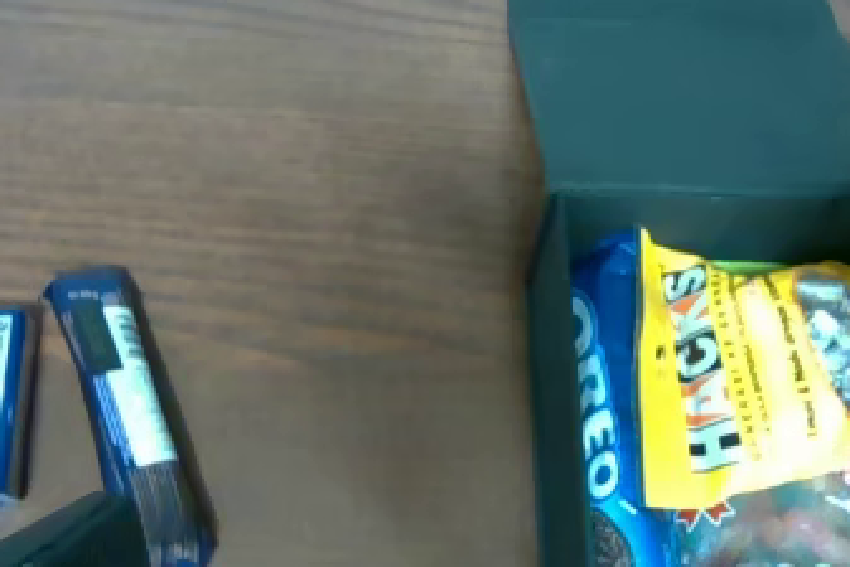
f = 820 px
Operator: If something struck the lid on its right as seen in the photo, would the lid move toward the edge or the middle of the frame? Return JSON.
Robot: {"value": "the middle"}
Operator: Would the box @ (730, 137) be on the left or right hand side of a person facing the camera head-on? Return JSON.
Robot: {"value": "left"}
